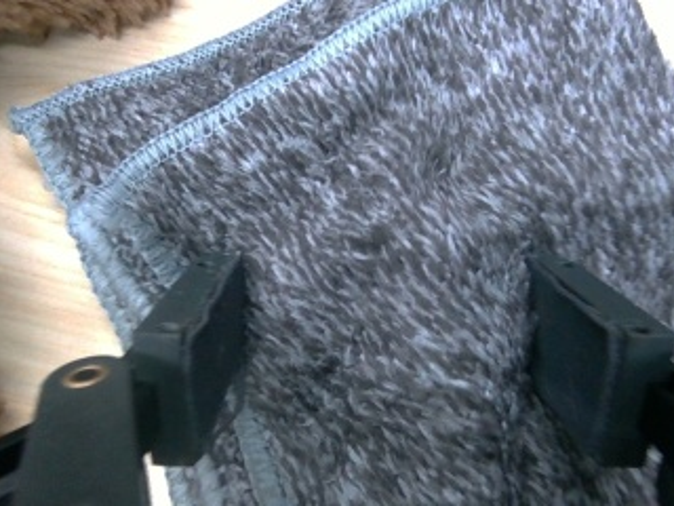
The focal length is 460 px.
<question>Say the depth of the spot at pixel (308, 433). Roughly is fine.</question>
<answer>8 centimeters</answer>
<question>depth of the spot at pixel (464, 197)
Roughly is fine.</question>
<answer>9 centimeters</answer>
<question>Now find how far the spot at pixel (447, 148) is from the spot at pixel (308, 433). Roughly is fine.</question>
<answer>6 centimeters</answer>
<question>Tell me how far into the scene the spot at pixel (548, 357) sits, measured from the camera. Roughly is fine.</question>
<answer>8 centimeters</answer>
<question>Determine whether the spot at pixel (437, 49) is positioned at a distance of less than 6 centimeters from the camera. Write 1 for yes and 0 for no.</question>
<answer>0</answer>
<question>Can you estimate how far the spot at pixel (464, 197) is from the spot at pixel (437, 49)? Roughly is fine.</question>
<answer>3 centimeters</answer>
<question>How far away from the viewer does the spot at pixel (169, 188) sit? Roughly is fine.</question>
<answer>9 centimeters</answer>
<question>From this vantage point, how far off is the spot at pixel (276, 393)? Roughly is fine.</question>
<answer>9 centimeters</answer>
